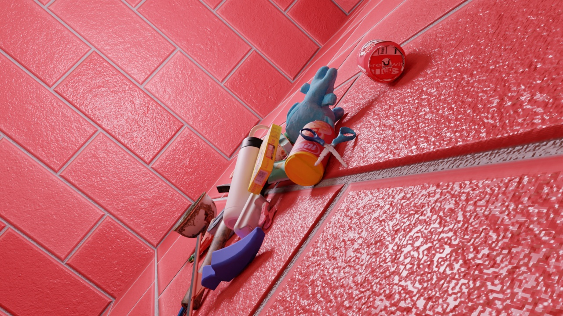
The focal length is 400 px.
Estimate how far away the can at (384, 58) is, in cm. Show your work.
Edge pixels: (357, 60), (405, 60)
True size parallel to the image plane ≈ 9.2 cm
Size in the image = 405 − 357 = 48 px
Depth = focal length × true size / size in the image = 400 × 9.2 / 48 = 76.7 cm
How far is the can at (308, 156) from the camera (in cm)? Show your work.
Edge pixels: (321, 121), (298, 185)
True size parallel to the image plane ≈ 12.1 cm
Size in the image = √((321 − 298)² + (185 − 121)²) = 68 px
Depth = focal length × true size / size in the image = 400 × 12.1 / 68 = 71.2 cm
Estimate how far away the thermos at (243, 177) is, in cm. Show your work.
Edge pixels: (253, 136), (230, 228)
True size parallel to the image plane ≈ 21.3 cm
Size in the image = √((253 − 230)² + (228 − 136)²) = 95 px
Depth = focal length × true size / size in the image = 400 × 21.3 / 95 = 89.7 cm
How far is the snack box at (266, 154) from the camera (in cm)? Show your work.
Edge pixels: (276, 125), (255, 193)
True size parallel to the image plane ≈ 15.1 cm
Size in the image = √((276 − 255)² + (193 − 125)²) = 71 px
Depth = focal length × true size / size in the image = 400 × 15.1 / 71 = 85.1 cm
